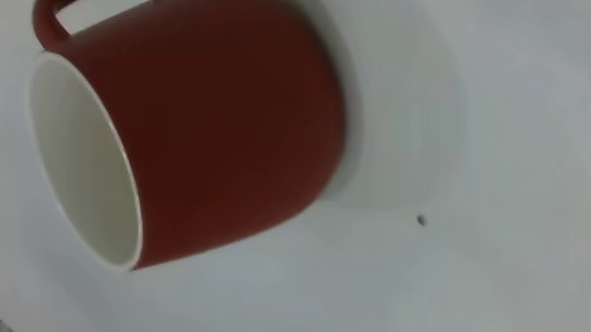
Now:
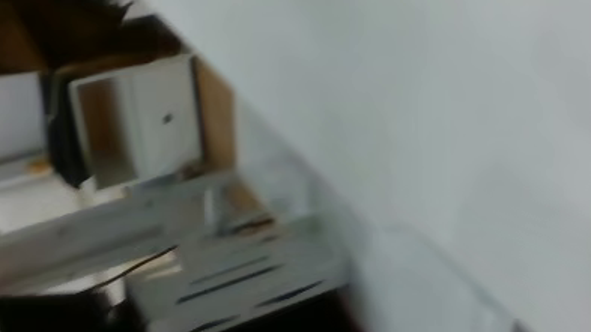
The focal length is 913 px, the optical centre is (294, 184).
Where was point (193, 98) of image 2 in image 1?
out of view
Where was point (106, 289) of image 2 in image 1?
out of view
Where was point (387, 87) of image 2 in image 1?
out of view
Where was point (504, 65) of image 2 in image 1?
out of view
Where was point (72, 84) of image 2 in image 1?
out of view
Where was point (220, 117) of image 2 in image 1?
out of view
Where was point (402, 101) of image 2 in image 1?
out of view
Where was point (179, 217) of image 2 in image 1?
out of view
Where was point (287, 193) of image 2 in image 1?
out of view
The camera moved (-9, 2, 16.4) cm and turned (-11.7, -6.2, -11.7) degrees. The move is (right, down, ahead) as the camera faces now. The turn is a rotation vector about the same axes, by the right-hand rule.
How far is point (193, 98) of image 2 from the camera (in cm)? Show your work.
Same point in image 1: out of view, so can't triangulate
Estimated depth ≈ 341.6 cm
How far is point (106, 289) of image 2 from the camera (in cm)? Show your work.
Same point in image 1: out of view, so can't triangulate
Estimated depth ≈ 135.2 cm
